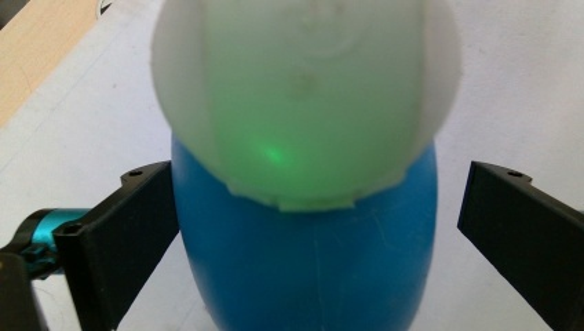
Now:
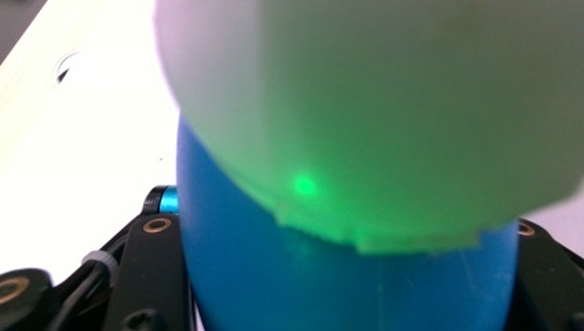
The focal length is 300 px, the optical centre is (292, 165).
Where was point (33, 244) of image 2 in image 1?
[35, 186]
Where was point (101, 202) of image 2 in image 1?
[112, 158]
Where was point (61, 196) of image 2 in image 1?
[73, 141]
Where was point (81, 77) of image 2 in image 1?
[124, 15]
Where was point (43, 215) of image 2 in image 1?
[51, 157]
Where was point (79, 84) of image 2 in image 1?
[120, 22]
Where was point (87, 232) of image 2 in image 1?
[91, 188]
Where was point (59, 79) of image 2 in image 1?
[101, 11]
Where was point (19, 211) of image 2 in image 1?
[29, 146]
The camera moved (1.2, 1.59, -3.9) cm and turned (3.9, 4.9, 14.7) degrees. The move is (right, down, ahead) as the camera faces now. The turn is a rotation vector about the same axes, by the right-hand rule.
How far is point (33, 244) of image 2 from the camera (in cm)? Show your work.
In image 1: (35, 186)
Lens distortion: small
With the camera's turn undone = (35, 186) rotated by (-3.9, -4.9, -14.7) degrees = (1, 284)
Shift in y = 284 - 244 = 40 px
Pixels from centre = 284 - 165 = 119 px
Depth = (focal length · move down - pixels from centre · move ahead) / shift = (300 · 1.59 - 119 · (-3.9)) / 40 = (477 - (-464.1)) / 40 = 941.1 / 40 = 23.5 cm
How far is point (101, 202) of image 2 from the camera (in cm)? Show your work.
In image 1: (112, 158)
Lens distortion: small
With the camera's turn undone = (112, 158) rotated by (-3.9, -4.9, -14.7) degrees = (81, 231)
Shift in y = 231 - 202 = 29 px
Pixels from centre = 231 - 165 = 66 px
Depth = (focal length · move down - pixels from centre · move ahead) / shift = (300 · 1.59 - 66 · (-3.9)) / 29 = (477 - (-257.4)) / 29 = 734.4 / 29 = 25.3 cm
